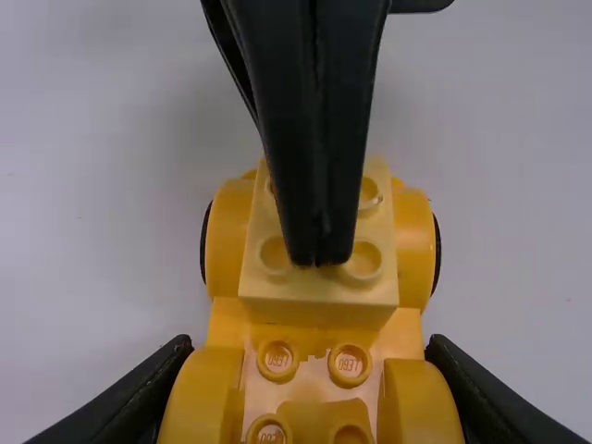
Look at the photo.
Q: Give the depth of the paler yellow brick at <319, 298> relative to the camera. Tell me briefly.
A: Roughly 7.2cm from the viewpoint.
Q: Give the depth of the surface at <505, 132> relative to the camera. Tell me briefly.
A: Roughly 14.6cm from the viewpoint.
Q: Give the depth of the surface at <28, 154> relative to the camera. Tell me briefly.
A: Roughly 13.7cm from the viewpoint.
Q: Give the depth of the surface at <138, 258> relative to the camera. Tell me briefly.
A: Roughly 11.6cm from the viewpoint.
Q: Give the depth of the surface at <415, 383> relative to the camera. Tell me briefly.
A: Roughly 7.2cm from the viewpoint.
